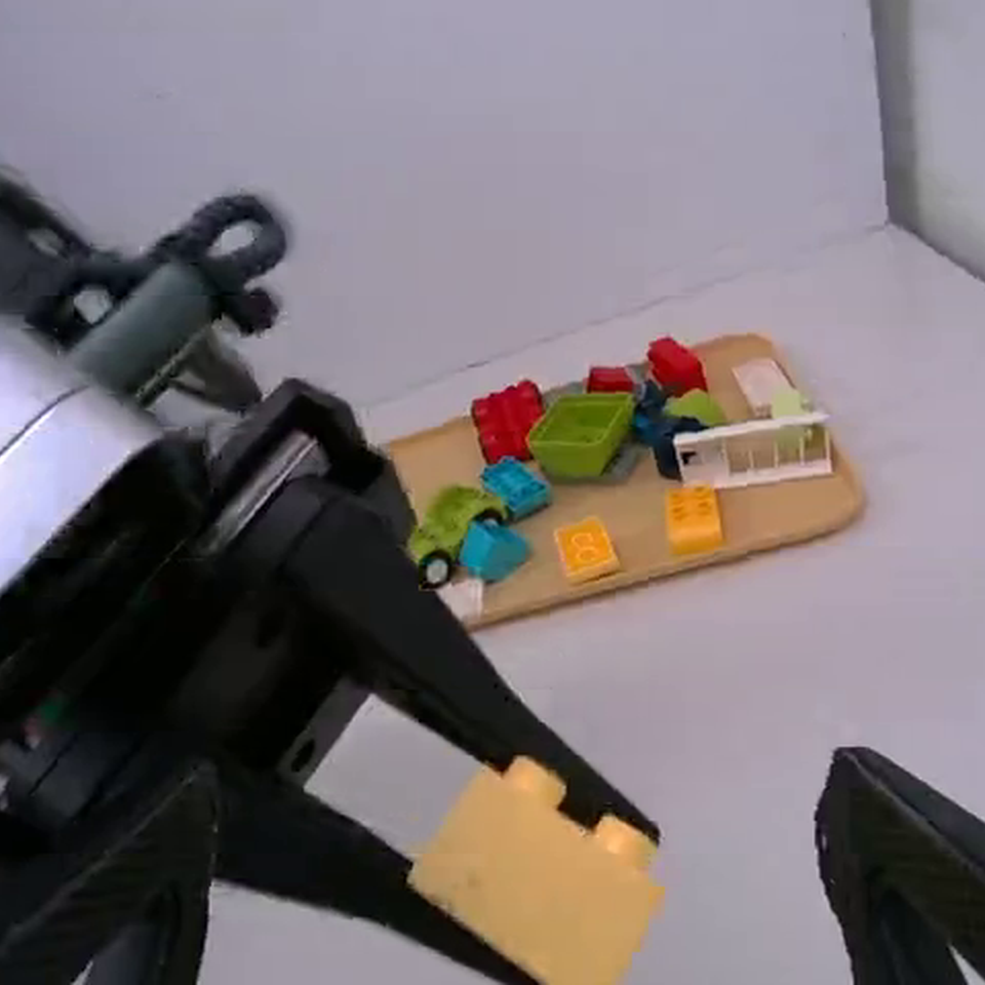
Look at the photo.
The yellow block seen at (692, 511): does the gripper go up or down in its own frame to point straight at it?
down
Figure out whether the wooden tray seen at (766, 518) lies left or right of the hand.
right
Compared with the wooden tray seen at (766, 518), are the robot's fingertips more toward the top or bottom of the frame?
bottom
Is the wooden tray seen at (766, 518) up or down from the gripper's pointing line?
down
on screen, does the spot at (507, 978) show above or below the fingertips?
below
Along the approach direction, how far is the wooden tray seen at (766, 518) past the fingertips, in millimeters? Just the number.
382
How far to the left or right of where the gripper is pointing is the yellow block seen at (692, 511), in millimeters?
right 106
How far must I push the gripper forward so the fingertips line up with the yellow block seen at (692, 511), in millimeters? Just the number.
382
